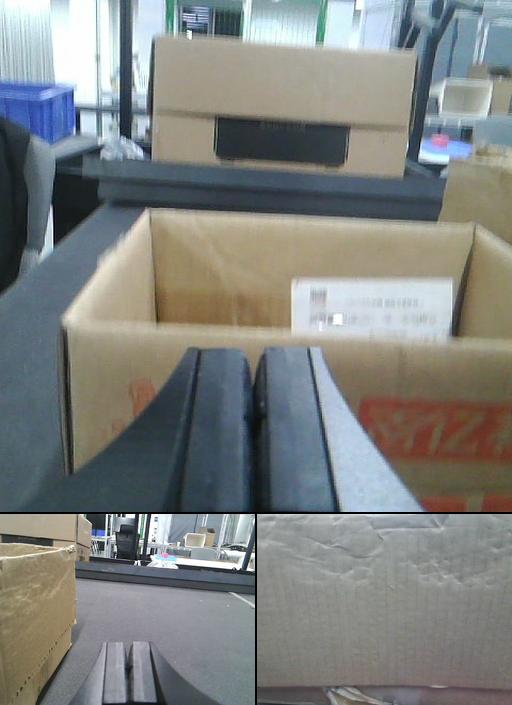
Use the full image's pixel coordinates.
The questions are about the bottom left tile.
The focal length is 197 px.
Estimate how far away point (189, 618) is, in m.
0.596
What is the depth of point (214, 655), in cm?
41.8
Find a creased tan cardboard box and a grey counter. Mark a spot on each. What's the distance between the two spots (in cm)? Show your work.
Creased tan cardboard box: pixel (35, 613), depth ≈ 23.3 cm
Grey counter: pixel (167, 617), depth ≈ 59.3 cm
Difference across the image ≈ 23.1 cm
Depth difference = 59.3 − 23.3 = 36.0 cm
Straight-line distance = √(difference across the image² + depth difference²) = √(23.1² + 36.0²) = 42.8 cm
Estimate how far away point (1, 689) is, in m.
0.167
